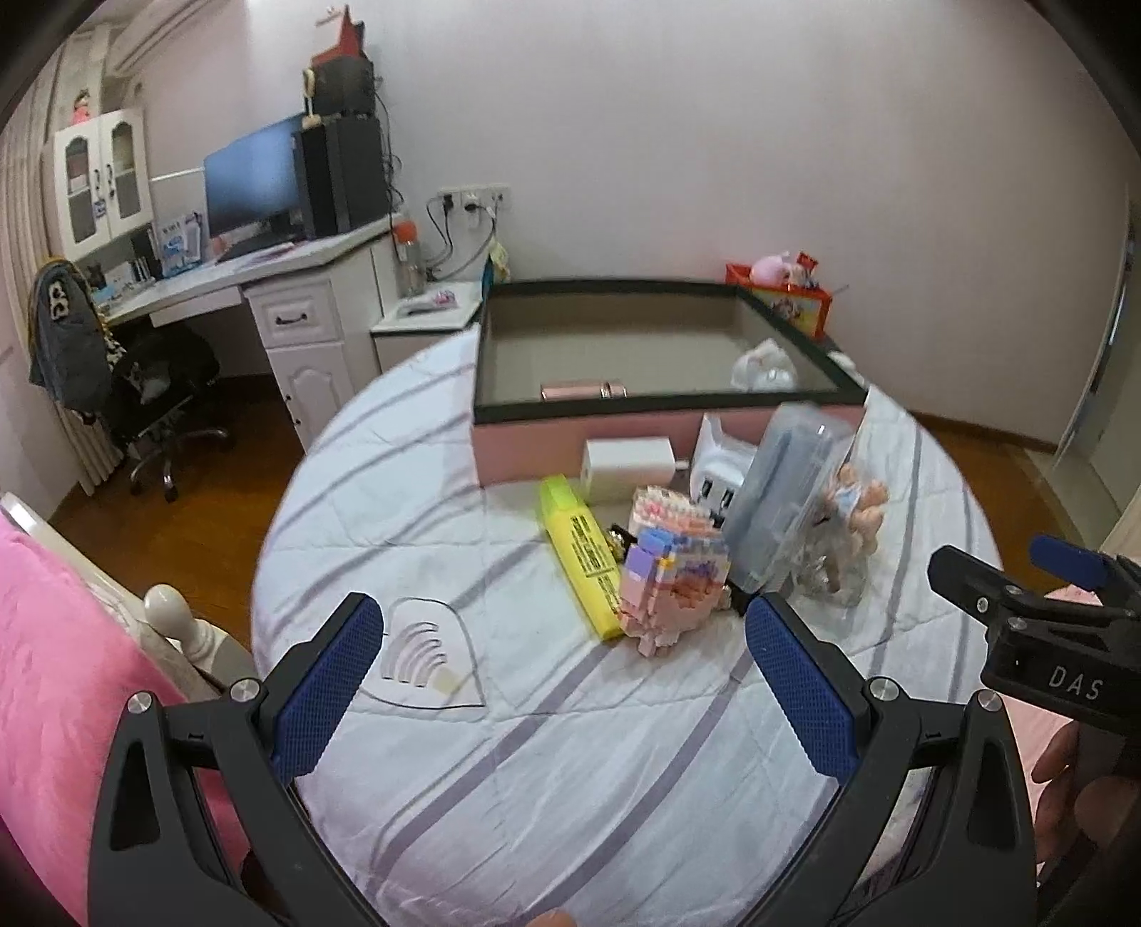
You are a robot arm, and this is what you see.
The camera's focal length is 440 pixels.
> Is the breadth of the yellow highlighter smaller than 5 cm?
Yep
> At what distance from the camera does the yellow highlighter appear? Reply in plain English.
22.5 cm from the camera.
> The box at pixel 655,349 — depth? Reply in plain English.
That's 41.2 cm.
